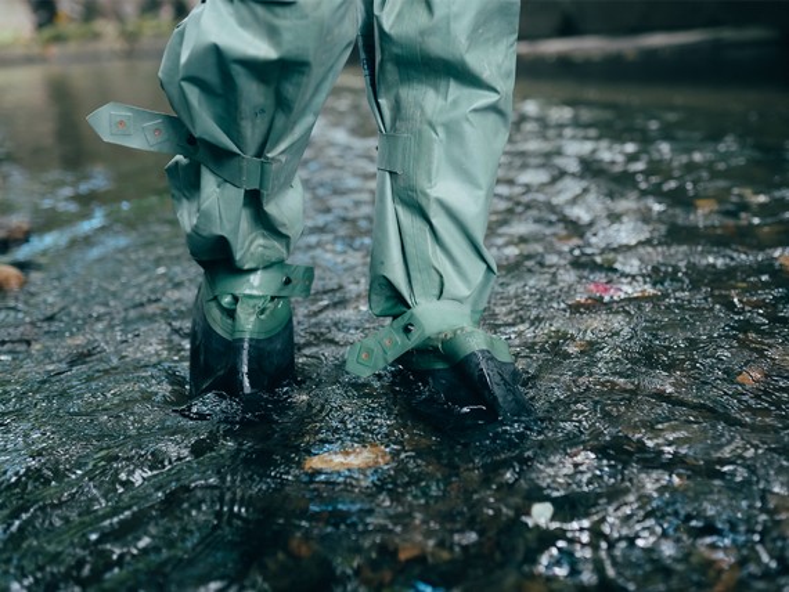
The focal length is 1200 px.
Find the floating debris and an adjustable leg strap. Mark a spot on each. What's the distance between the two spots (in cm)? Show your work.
Floating debris: at (349, 459), depth ≈ 119.6 cm
Adjustable leg strap: at (179, 143), depth ≈ 126.5 cm
Offset in the image plane ≈ 37.3 cm
Depth offset = 126.5 − 119.6 = 6.9 cm
Total distance = √(offset in the image plane² + depth offset²) = √(37.3² + 6.9²) = 37.9 cm
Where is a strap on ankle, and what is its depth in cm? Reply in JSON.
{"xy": [406, 335], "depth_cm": 127.5}
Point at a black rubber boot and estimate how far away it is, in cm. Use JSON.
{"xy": [238, 357], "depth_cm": 131.4}
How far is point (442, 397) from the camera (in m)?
1.309
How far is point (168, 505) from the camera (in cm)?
113.2
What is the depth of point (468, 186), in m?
1.329
